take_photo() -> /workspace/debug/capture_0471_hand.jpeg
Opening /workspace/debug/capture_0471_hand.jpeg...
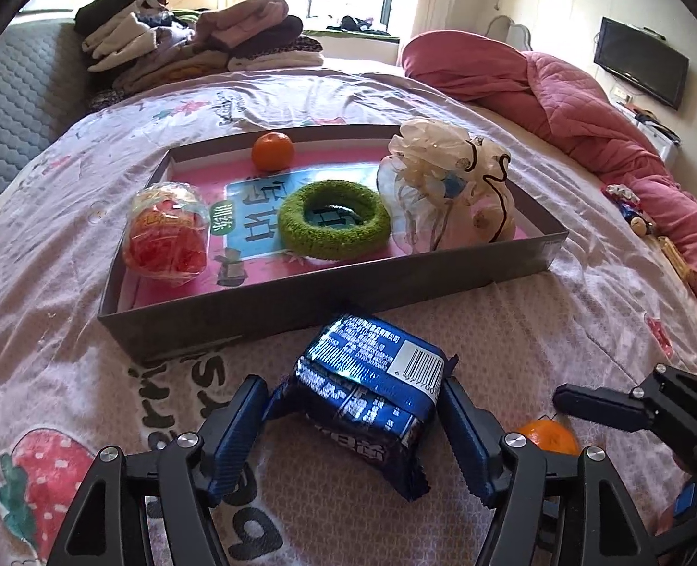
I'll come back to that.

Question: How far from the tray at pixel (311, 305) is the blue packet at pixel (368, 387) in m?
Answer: 0.05 m.

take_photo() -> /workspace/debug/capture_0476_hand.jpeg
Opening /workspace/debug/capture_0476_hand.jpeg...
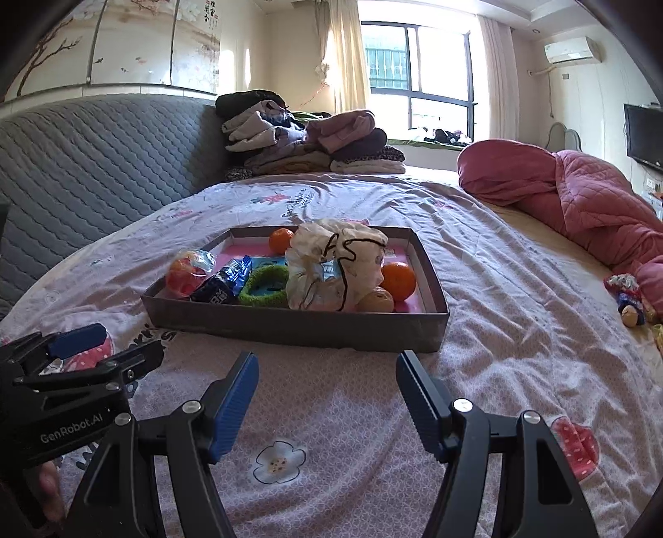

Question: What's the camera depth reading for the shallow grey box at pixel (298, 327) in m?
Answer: 0.20 m.

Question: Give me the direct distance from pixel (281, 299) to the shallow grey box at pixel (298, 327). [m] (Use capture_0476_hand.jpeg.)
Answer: 0.05 m.

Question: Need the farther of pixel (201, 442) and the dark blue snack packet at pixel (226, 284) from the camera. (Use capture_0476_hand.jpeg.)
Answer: The dark blue snack packet at pixel (226, 284).

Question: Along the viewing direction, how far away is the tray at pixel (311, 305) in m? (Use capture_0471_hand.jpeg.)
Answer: 0.14 m.

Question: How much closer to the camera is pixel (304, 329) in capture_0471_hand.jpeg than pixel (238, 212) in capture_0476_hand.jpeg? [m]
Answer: 0.43 m.

